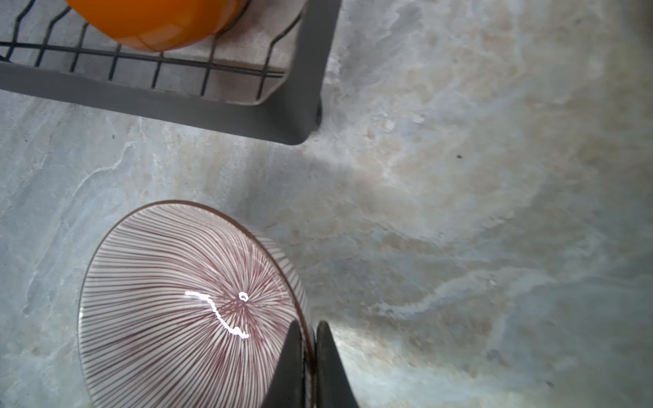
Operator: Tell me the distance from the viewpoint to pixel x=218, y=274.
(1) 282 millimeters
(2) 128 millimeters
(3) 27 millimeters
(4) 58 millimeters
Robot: (2) 128 millimeters
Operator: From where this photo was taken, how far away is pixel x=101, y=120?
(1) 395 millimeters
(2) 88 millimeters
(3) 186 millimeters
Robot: (3) 186 millimeters
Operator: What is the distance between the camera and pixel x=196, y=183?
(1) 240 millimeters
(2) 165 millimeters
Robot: (2) 165 millimeters
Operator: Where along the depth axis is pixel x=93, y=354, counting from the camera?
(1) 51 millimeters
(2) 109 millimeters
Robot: (2) 109 millimeters
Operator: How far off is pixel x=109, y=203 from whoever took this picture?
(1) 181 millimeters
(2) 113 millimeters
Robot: (1) 181 millimeters
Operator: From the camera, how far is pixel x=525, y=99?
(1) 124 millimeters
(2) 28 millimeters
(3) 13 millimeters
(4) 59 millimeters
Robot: (1) 124 millimeters
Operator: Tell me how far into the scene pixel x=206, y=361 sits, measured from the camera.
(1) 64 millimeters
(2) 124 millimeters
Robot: (2) 124 millimeters
